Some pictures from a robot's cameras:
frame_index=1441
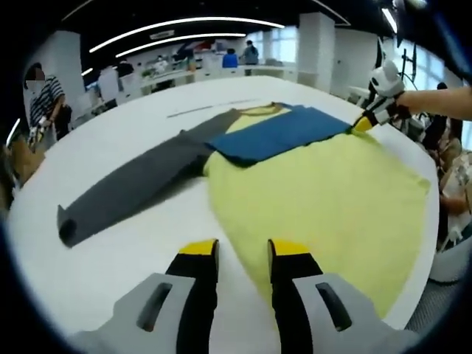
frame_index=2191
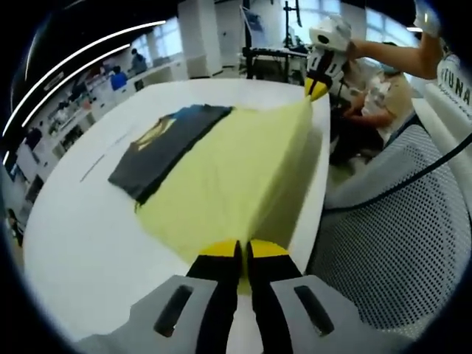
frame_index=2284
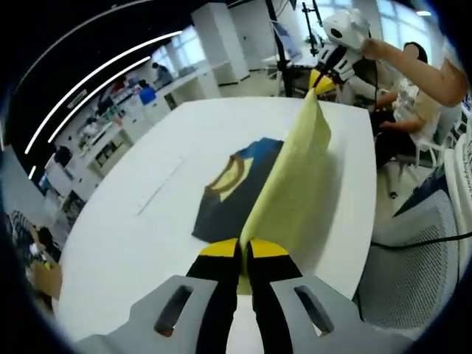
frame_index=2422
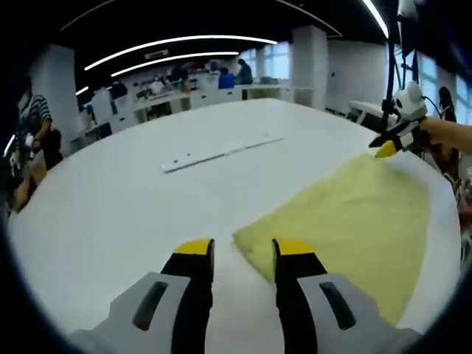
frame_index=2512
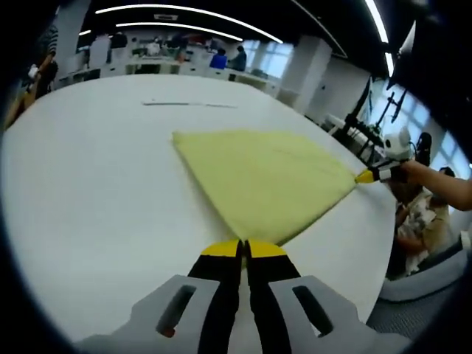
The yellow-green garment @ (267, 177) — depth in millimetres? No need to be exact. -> 222 mm.
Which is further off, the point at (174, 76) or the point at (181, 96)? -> The point at (174, 76).
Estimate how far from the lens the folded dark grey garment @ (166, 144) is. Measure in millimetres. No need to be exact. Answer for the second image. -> 323 mm.
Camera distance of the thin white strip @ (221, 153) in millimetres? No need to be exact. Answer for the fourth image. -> 320 mm.
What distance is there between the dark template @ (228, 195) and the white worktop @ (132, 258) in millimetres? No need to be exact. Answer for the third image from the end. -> 332 mm.
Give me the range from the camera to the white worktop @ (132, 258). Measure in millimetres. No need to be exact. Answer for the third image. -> 308 mm.
